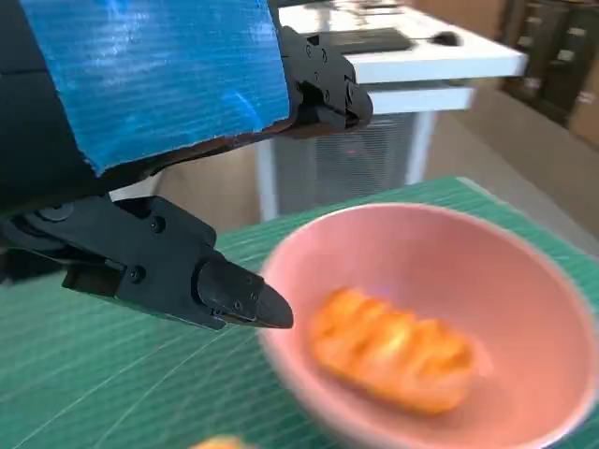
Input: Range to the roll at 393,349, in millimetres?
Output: The camera is 231 mm from the roll at 393,349.
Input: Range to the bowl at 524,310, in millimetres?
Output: The camera is 243 mm from the bowl at 524,310.
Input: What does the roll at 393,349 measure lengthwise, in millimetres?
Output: It's about 105 mm long.
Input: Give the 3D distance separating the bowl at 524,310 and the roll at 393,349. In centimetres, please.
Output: About 9.4 cm, straight-line.
